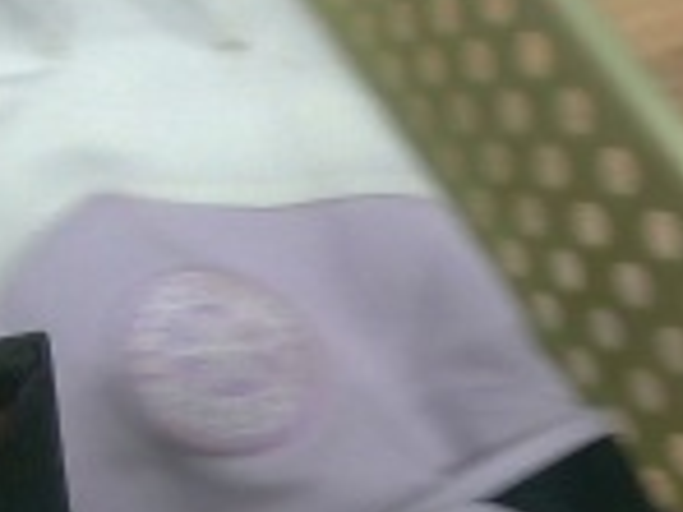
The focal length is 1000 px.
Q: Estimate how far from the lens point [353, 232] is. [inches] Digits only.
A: 6.6
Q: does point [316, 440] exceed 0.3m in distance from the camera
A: No
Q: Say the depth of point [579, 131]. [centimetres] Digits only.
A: 18.3
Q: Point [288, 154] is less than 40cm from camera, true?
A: Yes
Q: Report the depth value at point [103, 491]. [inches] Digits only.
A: 5.4
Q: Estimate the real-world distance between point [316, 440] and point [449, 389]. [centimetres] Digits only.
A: 2.6
